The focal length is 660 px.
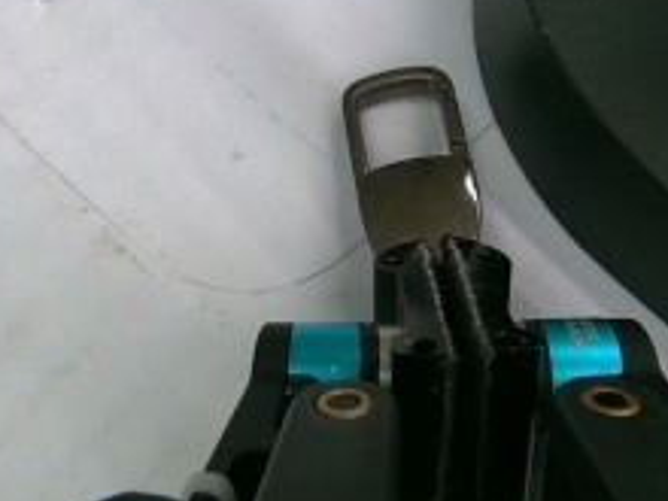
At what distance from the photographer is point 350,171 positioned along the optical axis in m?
0.12

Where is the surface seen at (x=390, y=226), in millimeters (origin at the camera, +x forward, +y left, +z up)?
(99, -9, 4)

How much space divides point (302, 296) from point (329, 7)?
6.2cm

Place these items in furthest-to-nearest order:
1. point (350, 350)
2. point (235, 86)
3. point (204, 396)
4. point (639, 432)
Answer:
point (235, 86) → point (204, 396) → point (350, 350) → point (639, 432)

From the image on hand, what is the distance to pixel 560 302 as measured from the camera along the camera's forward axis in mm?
117

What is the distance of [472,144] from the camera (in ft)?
0.42

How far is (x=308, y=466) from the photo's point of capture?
0.06 meters

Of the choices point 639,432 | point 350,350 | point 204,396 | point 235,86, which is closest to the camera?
point 639,432

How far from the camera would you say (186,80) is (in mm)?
131

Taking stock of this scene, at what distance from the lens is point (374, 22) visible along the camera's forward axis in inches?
5.38

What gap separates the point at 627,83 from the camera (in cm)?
13.1

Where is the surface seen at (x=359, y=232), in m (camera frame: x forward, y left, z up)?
(0.113, -0.005, 0.003)

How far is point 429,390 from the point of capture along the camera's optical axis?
0.252ft

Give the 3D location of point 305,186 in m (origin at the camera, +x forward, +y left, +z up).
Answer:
(0.123, 0.005, 0.012)

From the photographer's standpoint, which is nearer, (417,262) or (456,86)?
(417,262)

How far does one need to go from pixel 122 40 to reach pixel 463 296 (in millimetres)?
89

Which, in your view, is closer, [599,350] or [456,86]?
[599,350]

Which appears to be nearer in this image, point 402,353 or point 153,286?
point 402,353

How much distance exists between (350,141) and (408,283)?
0.143ft

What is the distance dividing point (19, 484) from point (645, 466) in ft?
0.30

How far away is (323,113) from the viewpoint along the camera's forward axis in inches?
5.07

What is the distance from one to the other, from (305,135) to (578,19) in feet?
0.20

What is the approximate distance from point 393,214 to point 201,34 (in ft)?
0.20
